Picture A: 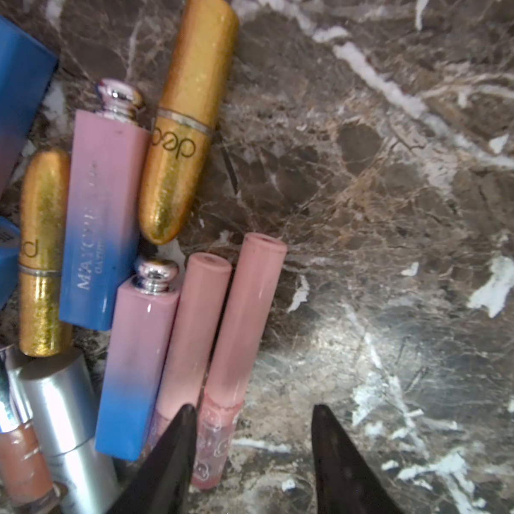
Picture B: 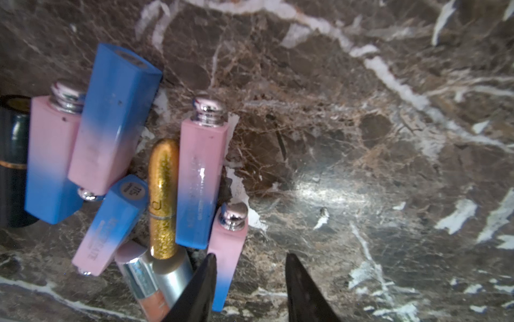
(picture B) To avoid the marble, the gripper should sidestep left.
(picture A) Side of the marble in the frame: right.
